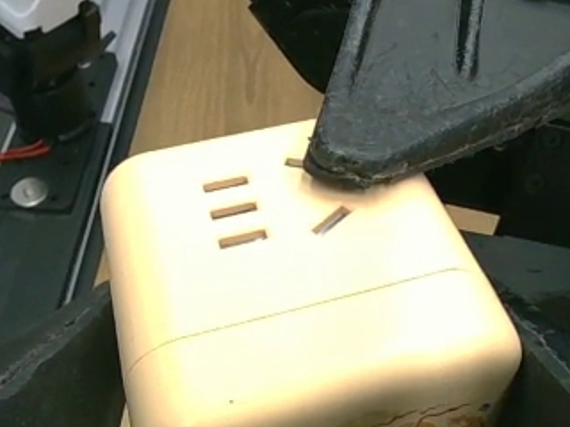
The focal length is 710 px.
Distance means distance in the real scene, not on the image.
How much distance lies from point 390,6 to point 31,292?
17.82 inches

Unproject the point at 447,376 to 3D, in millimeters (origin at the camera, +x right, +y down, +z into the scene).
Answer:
(23, 23, 98)

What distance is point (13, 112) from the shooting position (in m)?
0.602

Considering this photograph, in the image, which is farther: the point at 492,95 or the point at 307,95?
the point at 307,95

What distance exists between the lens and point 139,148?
62.7 cm

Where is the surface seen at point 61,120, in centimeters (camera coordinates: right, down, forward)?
(-18.7, -7.9, 60.1)

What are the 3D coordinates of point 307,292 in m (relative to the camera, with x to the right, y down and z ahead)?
(0.003, 0.011, 0.103)

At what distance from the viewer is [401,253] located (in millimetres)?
109

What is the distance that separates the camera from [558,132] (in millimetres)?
188

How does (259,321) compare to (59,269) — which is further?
(59,269)

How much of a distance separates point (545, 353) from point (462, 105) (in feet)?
0.157

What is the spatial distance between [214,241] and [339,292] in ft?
0.070

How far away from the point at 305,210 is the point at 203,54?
0.618 meters

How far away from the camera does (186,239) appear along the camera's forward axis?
0.111 metres

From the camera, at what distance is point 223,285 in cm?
10.4

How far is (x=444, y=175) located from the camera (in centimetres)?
21.7

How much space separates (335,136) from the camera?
115 mm

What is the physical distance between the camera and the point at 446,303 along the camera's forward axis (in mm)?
103

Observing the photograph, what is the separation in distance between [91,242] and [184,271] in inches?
18.88

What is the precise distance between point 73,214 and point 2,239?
0.056 meters

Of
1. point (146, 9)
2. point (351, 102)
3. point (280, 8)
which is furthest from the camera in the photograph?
point (146, 9)

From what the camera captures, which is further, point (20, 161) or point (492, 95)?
point (20, 161)

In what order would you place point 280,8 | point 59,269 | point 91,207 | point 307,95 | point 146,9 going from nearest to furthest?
point 280,8 → point 59,269 → point 91,207 → point 307,95 → point 146,9
